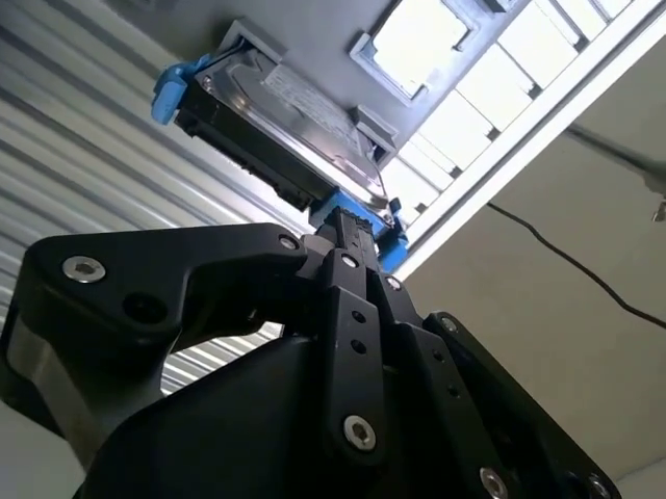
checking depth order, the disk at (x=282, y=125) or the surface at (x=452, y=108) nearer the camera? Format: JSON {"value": "disk at (x=282, y=125)"}
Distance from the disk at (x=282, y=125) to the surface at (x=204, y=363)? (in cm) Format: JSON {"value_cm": 34.2}
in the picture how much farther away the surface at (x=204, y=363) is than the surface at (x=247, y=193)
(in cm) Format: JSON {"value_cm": 10.4}
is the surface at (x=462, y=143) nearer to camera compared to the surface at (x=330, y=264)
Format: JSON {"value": false}
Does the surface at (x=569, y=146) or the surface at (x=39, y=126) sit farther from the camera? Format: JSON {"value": "surface at (x=569, y=146)"}
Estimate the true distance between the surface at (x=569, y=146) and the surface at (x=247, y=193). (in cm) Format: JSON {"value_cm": 40.1}
